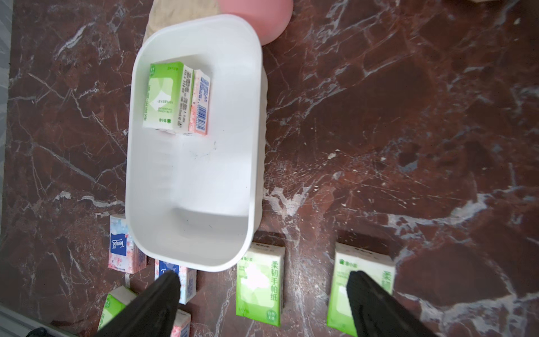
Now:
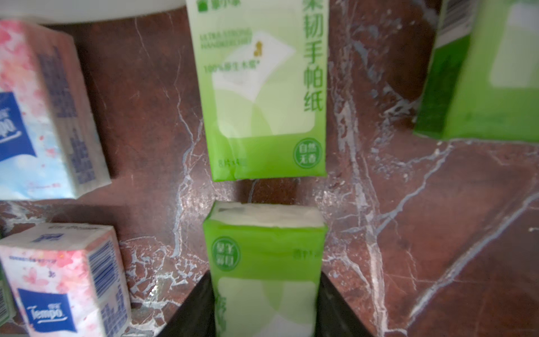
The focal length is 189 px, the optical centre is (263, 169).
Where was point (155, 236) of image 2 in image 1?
[207, 325]
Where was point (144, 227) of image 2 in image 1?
[204, 319]
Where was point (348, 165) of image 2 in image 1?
[300, 317]
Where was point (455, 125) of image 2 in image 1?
[329, 321]
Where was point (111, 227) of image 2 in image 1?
[190, 315]
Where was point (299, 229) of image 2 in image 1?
out of view
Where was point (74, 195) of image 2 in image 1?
[184, 303]
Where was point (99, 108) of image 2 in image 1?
hidden
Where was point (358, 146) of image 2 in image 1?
[304, 309]
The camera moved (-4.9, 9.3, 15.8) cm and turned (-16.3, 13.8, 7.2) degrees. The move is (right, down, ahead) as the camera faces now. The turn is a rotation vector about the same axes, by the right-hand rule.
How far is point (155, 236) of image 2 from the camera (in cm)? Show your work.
Match in image 1: (207, 325)
Lens distortion: small, but non-square pixels can throw off triangulation
Estimated depth ≈ 13.0 cm
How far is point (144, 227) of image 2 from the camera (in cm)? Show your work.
Match in image 1: (204, 319)
Lens distortion: small, but non-square pixels can throw off triangulation
Estimated depth ≈ 12.8 cm
